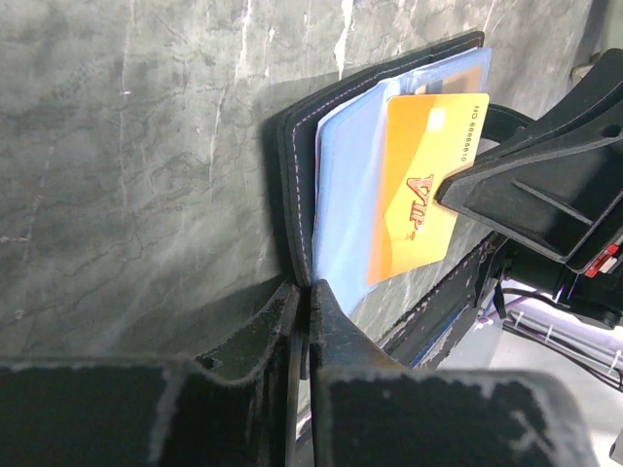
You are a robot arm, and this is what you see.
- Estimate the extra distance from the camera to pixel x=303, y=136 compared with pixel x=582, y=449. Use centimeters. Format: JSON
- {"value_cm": 9.1}
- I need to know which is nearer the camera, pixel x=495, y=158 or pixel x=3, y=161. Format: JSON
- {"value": "pixel x=3, y=161"}
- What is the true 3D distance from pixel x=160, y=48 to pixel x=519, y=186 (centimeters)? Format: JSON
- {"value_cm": 17.0}
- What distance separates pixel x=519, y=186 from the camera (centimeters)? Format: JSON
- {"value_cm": 19.5}
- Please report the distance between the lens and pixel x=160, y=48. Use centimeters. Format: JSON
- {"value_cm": 8.6}
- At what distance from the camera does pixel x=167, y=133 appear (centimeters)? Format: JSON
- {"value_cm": 9.4}
